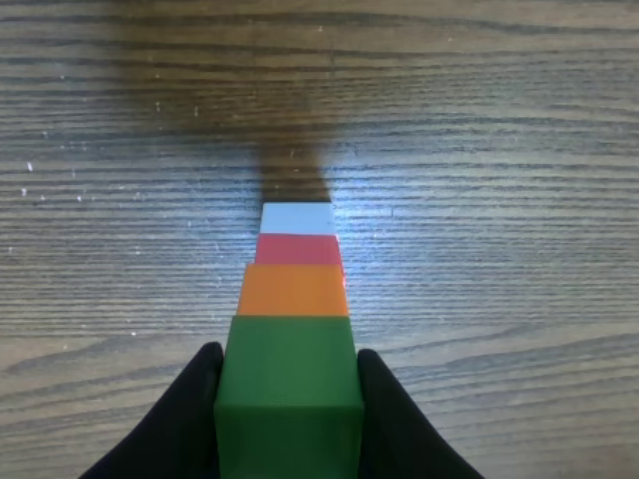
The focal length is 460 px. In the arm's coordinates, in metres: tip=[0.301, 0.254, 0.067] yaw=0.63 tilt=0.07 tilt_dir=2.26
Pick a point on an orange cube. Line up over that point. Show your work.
Orange cube: pixel (293, 288)
Where the gripper would land: (293, 217)
Gap right in the picture ≈ 0.000 m
Gap up in the picture ≈ 0.012 m (as if seen from straight overhead; perspective puts the point's pixel below the landing spot)
Picture right, in the arm's axes = (cos(yaw), sin(yaw)) = (cos(0.63), sin(0.63)) = (0.808, 0.589)
Picture up, in the arm's axes = (-sin(yaw), cos(yaw)) = (-0.589, 0.808)
Move = gap right × picture right + gap up × picture up = 0.000 × (0.808, 0.589) + 0.012 × (-0.589, 0.808) = (-0.007, 0.010) m
Target = tip + move = (0.301, 0.254) + (-0.007, 0.010) = (0.294, 0.264) m
Distance to move = √((-0.007)² + 0.010²) = 0.012 m
Lined up to begin with (within 0.02 m)? 0.012 < 0.02, so yes
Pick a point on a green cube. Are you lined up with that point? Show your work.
Green cube: pixel (289, 359)
Where the gripper would land: (293, 217)
Gap right in the picture ≈ 0.000 m
Gap up in the picture ≈ 0.011 m (as if seen from straight overhead; perspective puts the point's pixel below the landing spot)
Picture right, in the arm's axes = (cos(yaw), sin(yaw)) = (cos(0.63), sin(0.63)) = (0.808, 0.589)
Picture up, in the arm's axes = (-sin(yaw), cos(yaw)) = (-0.589, 0.808)
Move = gap right × picture right + gap up × picture up = 0.000 × (0.808, 0.589) + 0.011 × (-0.589, 0.808) = (-0.006, 0.009) m
Target = tip + move = (0.301, 0.254) + (-0.006, 0.009) = (0.295, 0.263) m
Distance to move = √((-0.006)² + 0.009²) = 0.011 m
Lined up (within 0.02 m)? 0.011 < 0.02, so yes
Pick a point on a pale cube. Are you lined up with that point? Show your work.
Pale cube: pixel (300, 218)
Where the gripper would land: (293, 217)
Gap right in the picture ≈ 0.002 m
Gap up in the picture ≈ 0.006 m
Picture right, in the arm's axes = (cos(yaw), sin(yaw)) = (cos(0.63), sin(0.63)) = (0.808, 0.589)
Picture up, in the arm's axes = (-sin(yaw), cos(yaw)) = (-0.589, 0.808)
Move = gap right × picture right + gap up × picture up = 0.002 × (0.808, 0.589) + 0.006 × (-0.589, 0.808) = (-0.002, 0.006) m
Target = tip + move = (0.301, 0.254) + (-0.002, 0.006) = (0.299, 0.260) m
Distance to move = √((-0.002)² + 0.006²) = 0.006 m
Lined up (within 0.02 m)? 0.006 < 0.02, so yes
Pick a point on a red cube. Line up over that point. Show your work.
Red cube: pixel (297, 247)
Where the gripper would land: (293, 217)
Gap right in the picture ≈ 0.001 m
Gap up in the picture ≈ 0.009 m (as if seen from straight overhead; perspective puts the point's pixel below the landing spot)
Picture right, in the arm's axes = (cos(yaw), sin(yaw)) = (cos(0.63), sin(0.63)) = (0.808, 0.589)
Picture up, in the arm's axes = (-sin(yaw), cos(yaw)) = (-0.589, 0.808)
Move = gap right × picture right + gap up × picture up = 0.001 × (0.808, 0.589) + 0.009 × (-0.589, 0.808) = (-0.004, 0.008) m
Target = tip + move = (0.301, 0.254) + (-0.004, 0.008) = (0.297, 0.262) m
Distance to move = √((-0.004)² + 0.008²) = 0.009 m
Lined up to begin with (within 0.02 m)? 0.009 < 0.02, so yes
